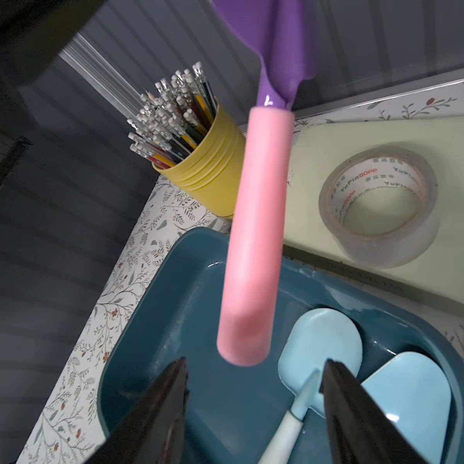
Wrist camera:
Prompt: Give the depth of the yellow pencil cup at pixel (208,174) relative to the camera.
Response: 0.314 metres.

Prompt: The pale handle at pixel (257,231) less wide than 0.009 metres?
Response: No.

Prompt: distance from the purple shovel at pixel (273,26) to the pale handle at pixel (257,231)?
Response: 0.066 metres.

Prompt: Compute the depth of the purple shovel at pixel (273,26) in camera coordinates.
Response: 0.089 metres.

